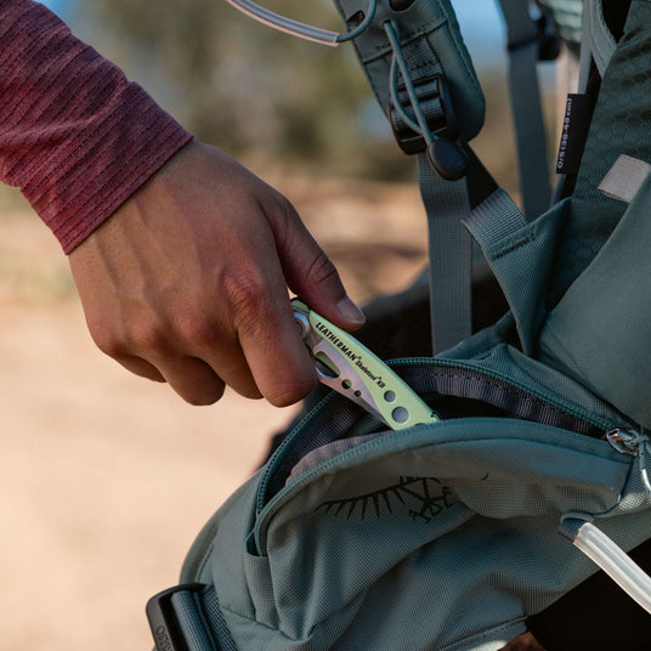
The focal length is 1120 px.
Lengthwise, the brand label on backpack located at (x=573, y=132) comes in at around 1.9 inches.
The brand label on backpack located at (x=573, y=132) is roughly 0.6 inches across.
